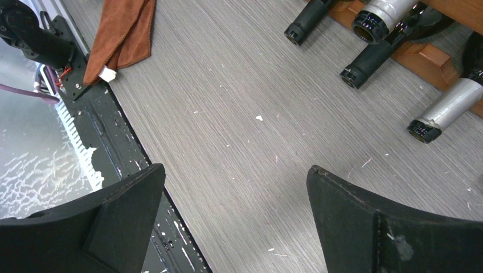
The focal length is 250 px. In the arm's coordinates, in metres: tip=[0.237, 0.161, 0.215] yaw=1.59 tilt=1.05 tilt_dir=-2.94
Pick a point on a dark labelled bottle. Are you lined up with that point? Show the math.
Dark labelled bottle: pixel (377, 18)
Going straight down, the gripper lands at: (281, 173)
Error right in the picture ≈ 0.097 m
Error up in the picture ≈ 0.109 m
Picture right, in the arm's axes = (cos(yaw), sin(yaw)) = (cos(1.59), sin(1.59)) = (-0.019, 1.000)
Picture up, in the arm's axes = (-sin(yaw), cos(yaw)) = (-1.000, -0.019)
Move = error right * picture right + error up * picture up = 0.097 * (-0.019, 1.000) + 0.109 * (-1.000, -0.019) = (-0.111, 0.095) m
Goal = tip + move = (0.237, 0.161) + (-0.111, 0.095) = (0.126, 0.256) m
Length of the move = sqrt((-0.111)^2 + 0.095^2) = 0.146 m
Lined up (within 0.02 m)? 0.146 >= 0.02, so no
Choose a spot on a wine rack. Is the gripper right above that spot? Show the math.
Wine rack: pixel (421, 57)
Going straight down, the gripper lands at: (281, 173)
Error right in the picture ≈ 0.164 m
Error up in the picture ≈ 0.123 m
Picture right, in the arm's axes = (cos(yaw), sin(yaw)) = (cos(1.59), sin(1.59)) = (-0.019, 1.000)
Picture up, in the arm's axes = (-sin(yaw), cos(yaw)) = (-1.000, -0.019)
Move = error right * picture right + error up * picture up = 0.164 * (-0.019, 1.000) + 0.123 * (-1.000, -0.019) = (-0.126, 0.162) m
Goal = tip + move = (0.237, 0.161) + (-0.126, 0.162) = (0.111, 0.323) m
Length of the move = sqrt((-0.126)^2 + 0.162^2) = 0.205 m
Lined up (within 0.02 m)? 0.205 >= 0.02, so no
